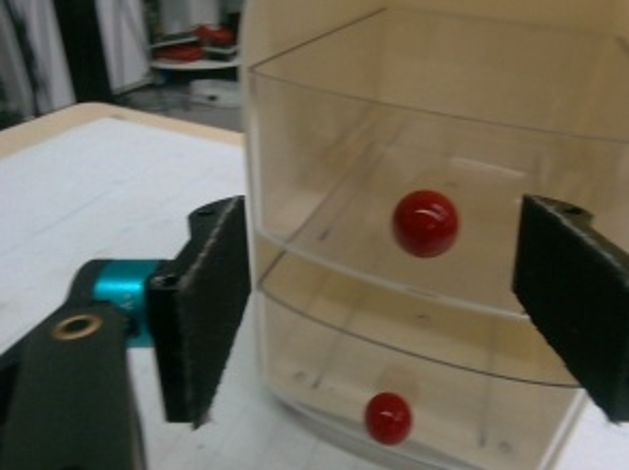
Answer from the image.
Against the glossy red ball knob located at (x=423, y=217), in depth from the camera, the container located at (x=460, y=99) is farther.
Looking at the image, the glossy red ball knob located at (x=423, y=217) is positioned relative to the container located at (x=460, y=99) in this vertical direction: down.
